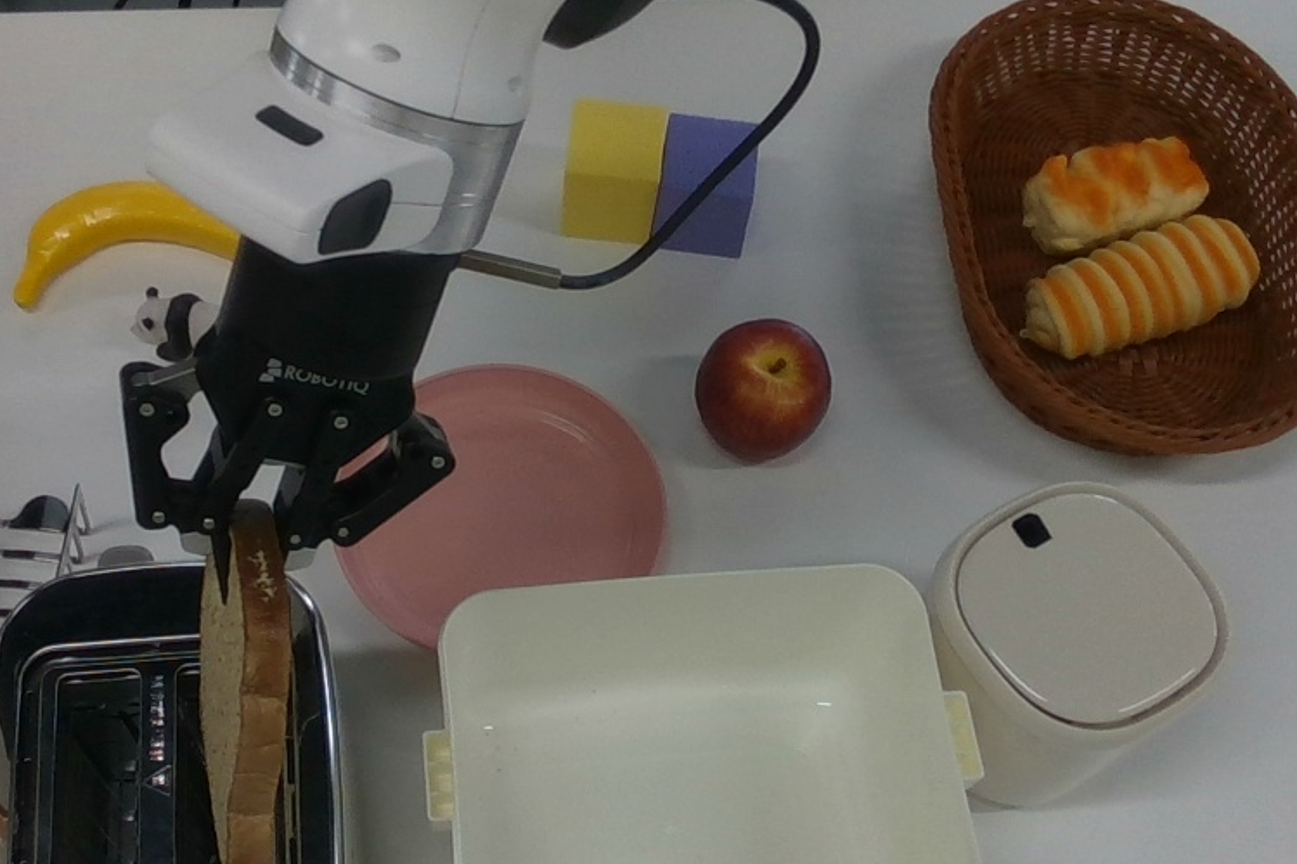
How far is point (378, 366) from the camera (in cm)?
54.2
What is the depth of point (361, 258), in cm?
52.2
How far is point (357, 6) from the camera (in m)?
0.472
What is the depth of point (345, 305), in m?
0.524
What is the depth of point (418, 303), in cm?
53.7
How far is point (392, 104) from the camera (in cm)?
48.0
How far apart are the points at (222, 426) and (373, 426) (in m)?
0.056
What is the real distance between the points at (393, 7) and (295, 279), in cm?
9.7
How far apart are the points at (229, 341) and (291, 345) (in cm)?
3.2
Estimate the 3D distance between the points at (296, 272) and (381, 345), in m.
0.039
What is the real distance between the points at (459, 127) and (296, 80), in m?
0.053
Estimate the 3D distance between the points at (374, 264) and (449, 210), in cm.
3.4
